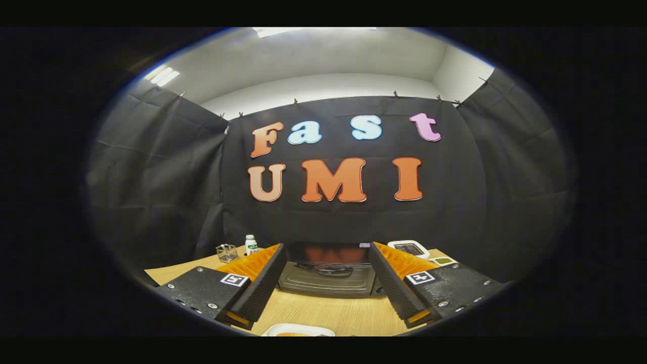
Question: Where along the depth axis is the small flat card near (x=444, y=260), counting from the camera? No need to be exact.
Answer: approximately 58 cm

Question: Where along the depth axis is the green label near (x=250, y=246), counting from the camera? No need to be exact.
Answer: approximately 69 cm

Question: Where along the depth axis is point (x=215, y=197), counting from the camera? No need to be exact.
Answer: approximately 114 cm

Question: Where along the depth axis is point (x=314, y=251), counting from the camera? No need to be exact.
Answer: approximately 53 cm

